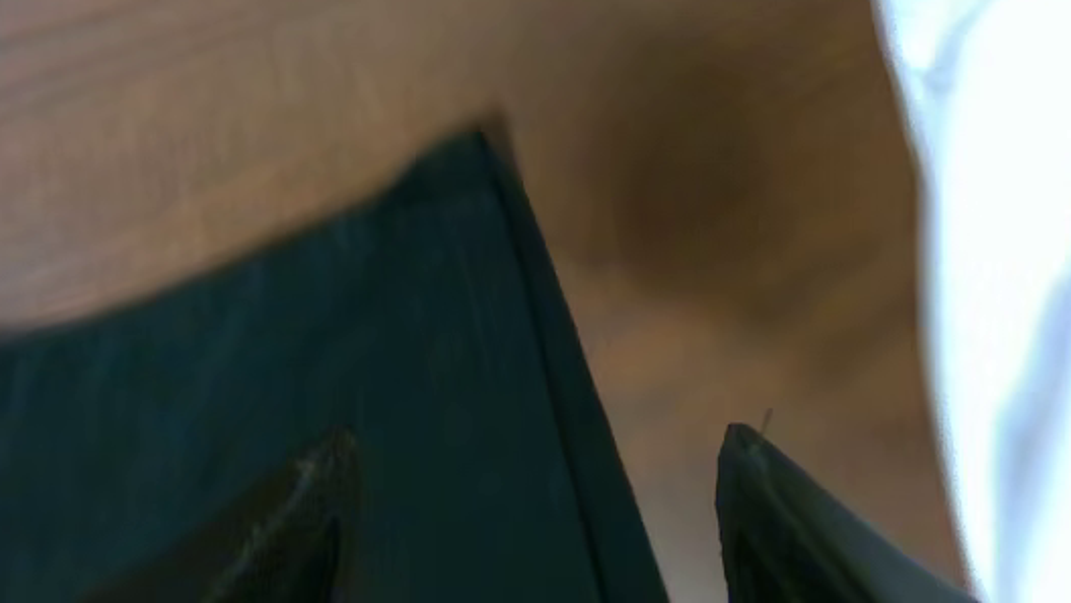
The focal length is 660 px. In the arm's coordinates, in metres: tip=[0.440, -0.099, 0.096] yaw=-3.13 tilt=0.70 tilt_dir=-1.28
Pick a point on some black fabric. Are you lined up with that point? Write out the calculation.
Black fabric: pixel (88, 437)
Going straight down, the gripper lands at: (620, 435)
Error right in the image ≈ -0.188 m
Error up in the image ≈ -0.005 m
Image right, in the arm's axes = (cos(yaw), sin(yaw)) = (cos(-3.13), sin(-3.13)) = (-1.000, -0.012)
Image up, in the arm's axes = (-sin(yaw), cos(yaw)) = (0.012, -1.000)
Move = error right × image right + error up × image up = -0.188 × (-1.000, -0.012) + (-0.005) × (0.012, -1.000) = (0.188, 0.007) m
Target = tip + move = (0.440, -0.099) + (0.188, 0.007) = (0.628, -0.092) m
Length of the move = √(0.188² + 0.007²) = 0.188 m
Lined up (within 0.02 m)? 0.188 ≥ 0.02, so no
